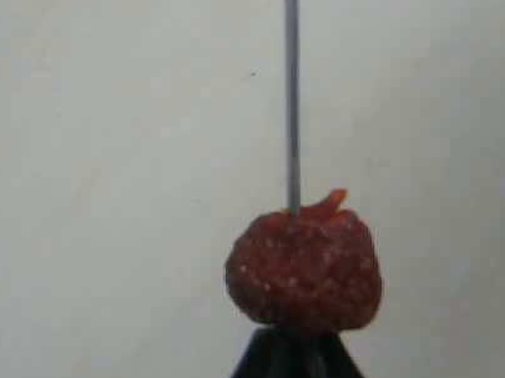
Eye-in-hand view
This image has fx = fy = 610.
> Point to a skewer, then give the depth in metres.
(x=291, y=63), 0.244 m
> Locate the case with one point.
Not in frame
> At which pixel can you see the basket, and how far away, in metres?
Basket not visible
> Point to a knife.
No knife in this image
